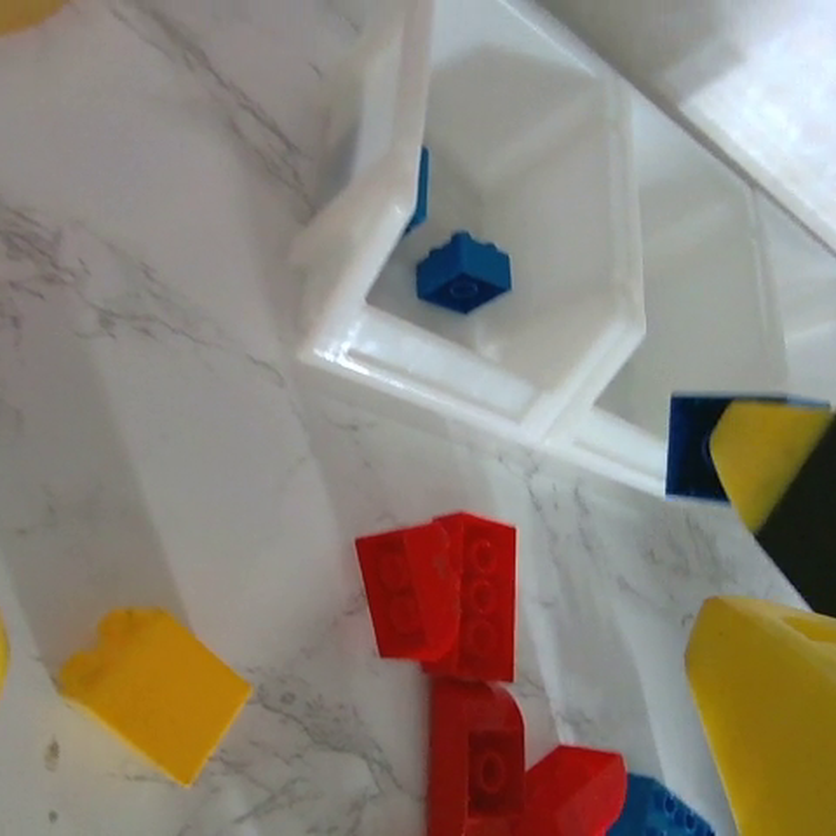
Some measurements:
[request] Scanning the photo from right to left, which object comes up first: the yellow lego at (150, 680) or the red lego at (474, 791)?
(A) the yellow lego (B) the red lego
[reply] (B) the red lego
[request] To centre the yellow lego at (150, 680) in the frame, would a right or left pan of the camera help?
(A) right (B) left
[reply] (B) left
